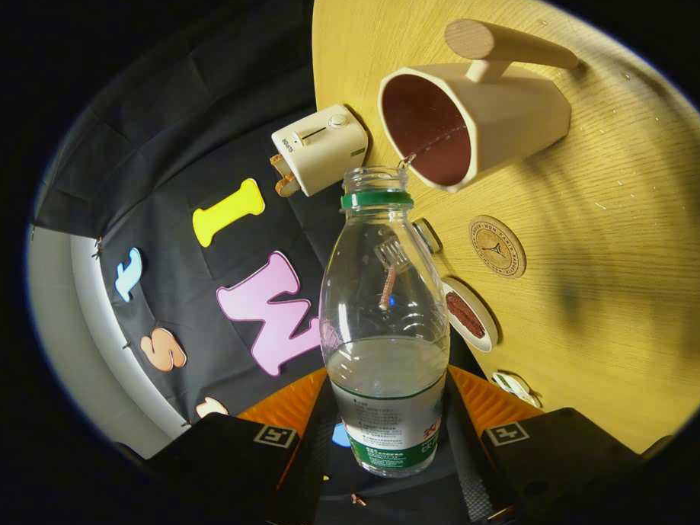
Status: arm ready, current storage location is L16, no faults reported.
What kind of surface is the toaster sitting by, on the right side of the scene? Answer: a light wooden tabletop
How much farther off is the cream toaster @ (318, 148) than the cream cup @ (471, 118)? Answer: 12.3 inches
how far away is the small white dish @ (469, 314) from the cream cup @ (471, 118) Answer: 15.7 inches
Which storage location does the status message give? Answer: L16
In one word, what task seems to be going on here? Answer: pouring
Camera-to-small white dish @ (469, 314) range? Answer: 15.6 inches
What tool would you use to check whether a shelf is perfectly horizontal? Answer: a spirit level
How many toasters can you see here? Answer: one
